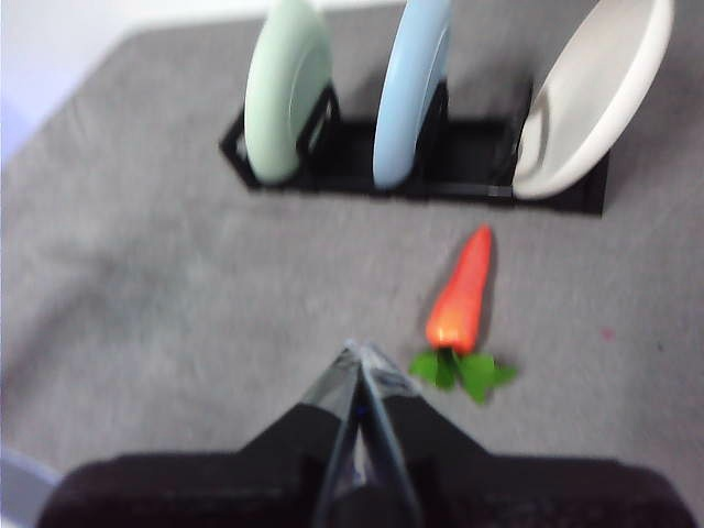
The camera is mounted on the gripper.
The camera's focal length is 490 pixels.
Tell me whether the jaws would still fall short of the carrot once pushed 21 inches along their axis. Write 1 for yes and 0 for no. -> 0
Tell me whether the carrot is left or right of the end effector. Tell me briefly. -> The carrot? right.
